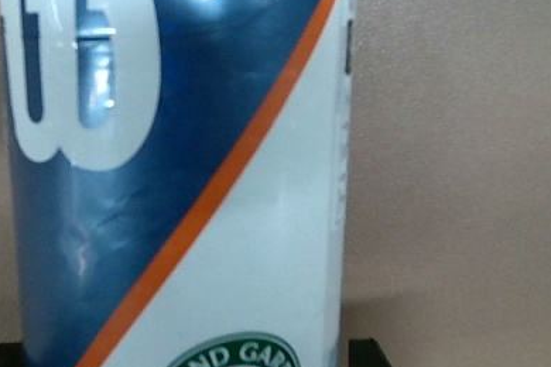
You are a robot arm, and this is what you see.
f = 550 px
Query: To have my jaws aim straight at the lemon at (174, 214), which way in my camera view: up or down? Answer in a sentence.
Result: I can't tell, because I don't see any lemon.
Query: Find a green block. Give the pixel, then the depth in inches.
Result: I can't tell, because I don't see any green block.
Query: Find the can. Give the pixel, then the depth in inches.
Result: (180, 136), 3.4 inches
